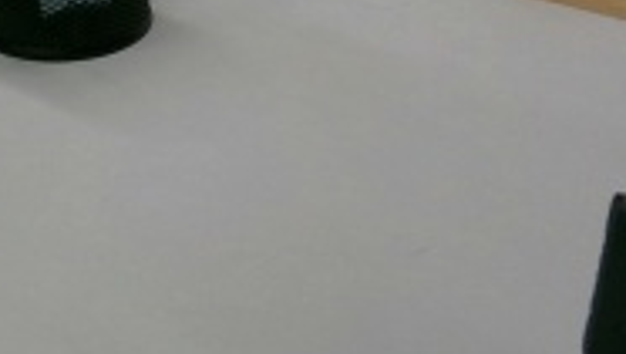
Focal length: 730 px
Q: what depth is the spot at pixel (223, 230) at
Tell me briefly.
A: Close to 23.0 cm.
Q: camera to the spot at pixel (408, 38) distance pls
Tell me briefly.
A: Maybe 35.4 cm.
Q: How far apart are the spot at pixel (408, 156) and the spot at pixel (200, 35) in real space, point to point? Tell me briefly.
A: approx 12.3 cm
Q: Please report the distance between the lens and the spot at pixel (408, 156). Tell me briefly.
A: That's 27.5 cm.
